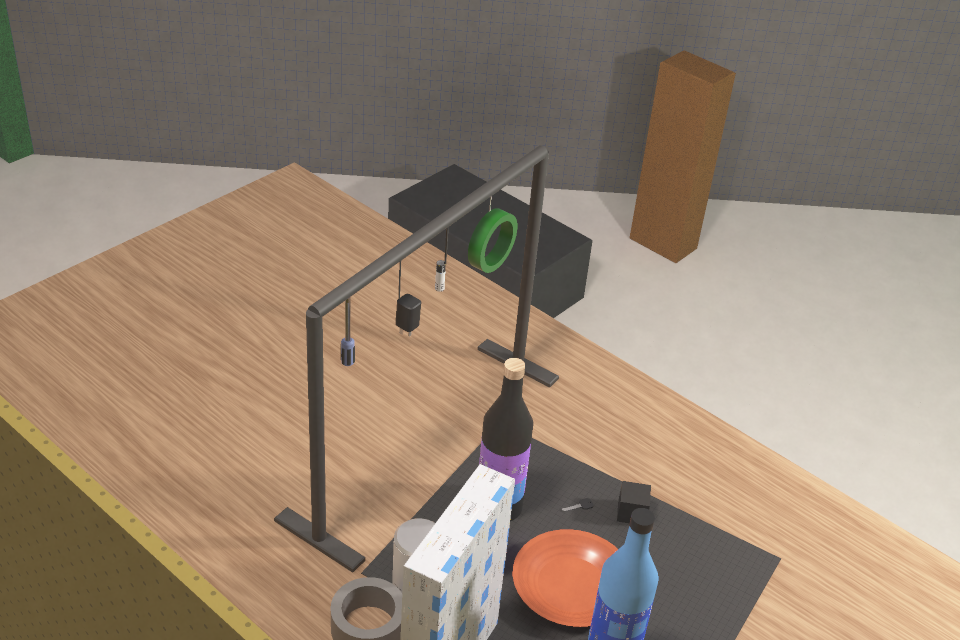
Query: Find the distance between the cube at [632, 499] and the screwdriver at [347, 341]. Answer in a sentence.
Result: The 3D distance between the cube at [632, 499] and the screwdriver at [347, 341] comes to 0.55 m.
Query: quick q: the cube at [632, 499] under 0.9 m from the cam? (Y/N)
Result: N
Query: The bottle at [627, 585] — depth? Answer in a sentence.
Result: The z-distance from the camera to the bottle at [627, 585] is 1.61 m.
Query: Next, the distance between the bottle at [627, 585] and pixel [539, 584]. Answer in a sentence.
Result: distance from the bottle at [627, 585] to pixel [539, 584] is roughly 0.27 m
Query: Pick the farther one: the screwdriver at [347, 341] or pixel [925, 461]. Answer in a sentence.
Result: In terms of distance to the camera, between the screwdriver at [347, 341] and pixel [925, 461] the larger belongs to pixel [925, 461].
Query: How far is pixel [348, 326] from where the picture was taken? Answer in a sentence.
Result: From where the picture was taken, pixel [348, 326] is about 1.69 m away.
